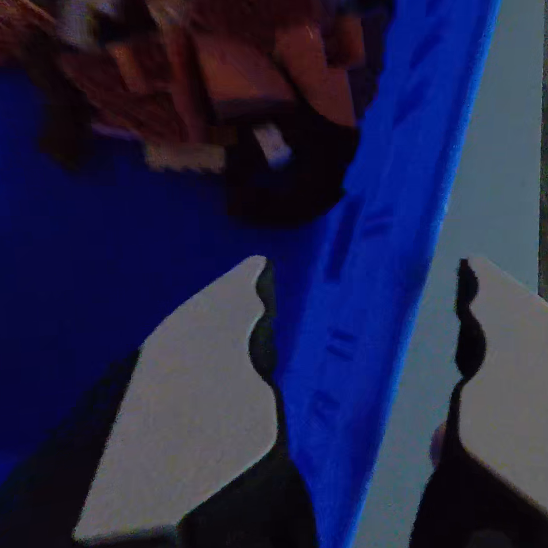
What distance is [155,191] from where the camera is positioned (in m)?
0.229

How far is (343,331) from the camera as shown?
0.171 metres

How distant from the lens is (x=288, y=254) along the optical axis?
231 millimetres

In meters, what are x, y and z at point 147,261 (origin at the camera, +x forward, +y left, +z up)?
(0.228, 0.053, 0.005)

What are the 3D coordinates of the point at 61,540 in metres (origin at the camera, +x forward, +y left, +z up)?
(0.065, 0.026, -0.034)

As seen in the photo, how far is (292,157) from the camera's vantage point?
8.61 inches

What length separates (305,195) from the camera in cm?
21.9

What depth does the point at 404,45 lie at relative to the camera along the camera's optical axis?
0.654 ft

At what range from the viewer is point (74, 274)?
0.227 meters

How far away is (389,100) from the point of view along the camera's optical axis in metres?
0.196

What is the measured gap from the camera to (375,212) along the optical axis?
0.174 meters
